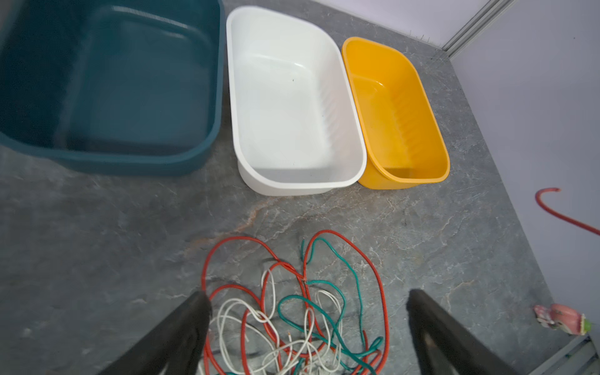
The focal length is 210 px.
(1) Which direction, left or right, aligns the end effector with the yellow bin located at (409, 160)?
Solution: Right.
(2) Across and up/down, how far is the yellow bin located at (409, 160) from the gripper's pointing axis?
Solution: Right 0.200 m; down 0.051 m.
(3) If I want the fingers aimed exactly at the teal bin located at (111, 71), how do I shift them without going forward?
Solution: Left 0.222 m; up 0.088 m.
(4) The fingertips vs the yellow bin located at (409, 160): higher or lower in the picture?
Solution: Lower.
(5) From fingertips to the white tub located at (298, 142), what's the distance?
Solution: About 0.248 m.
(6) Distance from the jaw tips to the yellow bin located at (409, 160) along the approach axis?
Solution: About 0.305 m.
